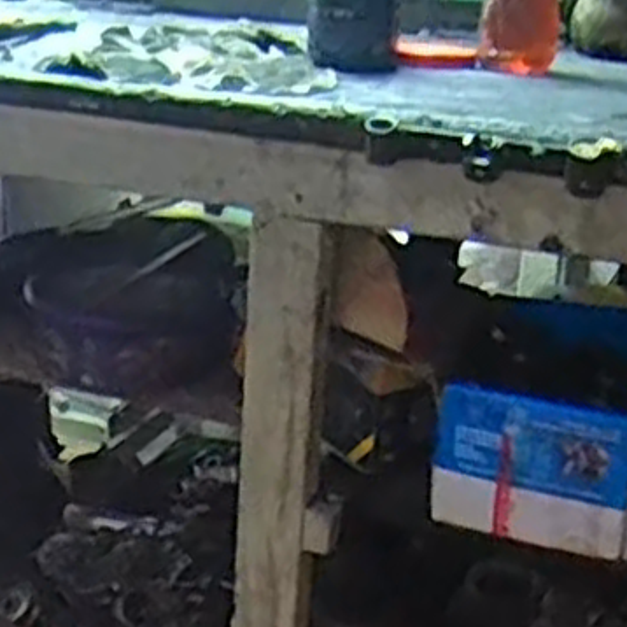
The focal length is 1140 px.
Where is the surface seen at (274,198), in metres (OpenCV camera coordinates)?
(-0.035, -0.102, 1.018)

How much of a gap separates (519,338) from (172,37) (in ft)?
1.603

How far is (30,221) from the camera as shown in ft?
5.246

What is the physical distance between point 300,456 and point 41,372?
371mm

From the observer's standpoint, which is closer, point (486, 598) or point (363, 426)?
point (363, 426)

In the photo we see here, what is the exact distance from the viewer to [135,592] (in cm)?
124.7

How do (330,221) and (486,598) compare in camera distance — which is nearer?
(330,221)

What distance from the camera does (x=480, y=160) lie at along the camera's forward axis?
888 mm

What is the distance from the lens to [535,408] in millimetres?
1023

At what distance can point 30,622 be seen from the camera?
1.257m

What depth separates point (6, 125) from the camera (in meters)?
1.103

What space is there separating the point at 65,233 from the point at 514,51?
64.8cm

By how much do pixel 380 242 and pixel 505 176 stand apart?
161mm

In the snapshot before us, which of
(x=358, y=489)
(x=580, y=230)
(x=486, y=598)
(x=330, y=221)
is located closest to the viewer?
(x=580, y=230)

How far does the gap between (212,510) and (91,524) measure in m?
0.153

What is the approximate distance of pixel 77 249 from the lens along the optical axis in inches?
58.07

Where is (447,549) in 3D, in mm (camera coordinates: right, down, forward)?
(151, 265, 1287)

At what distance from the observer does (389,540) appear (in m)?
1.293

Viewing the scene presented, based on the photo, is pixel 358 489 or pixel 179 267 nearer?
pixel 358 489

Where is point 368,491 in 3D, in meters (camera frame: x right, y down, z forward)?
(0.056, 0.178, 1.148)

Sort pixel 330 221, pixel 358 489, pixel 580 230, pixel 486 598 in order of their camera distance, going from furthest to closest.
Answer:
1. pixel 486 598
2. pixel 358 489
3. pixel 330 221
4. pixel 580 230

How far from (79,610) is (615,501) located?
58.5 cm

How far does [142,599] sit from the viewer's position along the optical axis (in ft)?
4.100
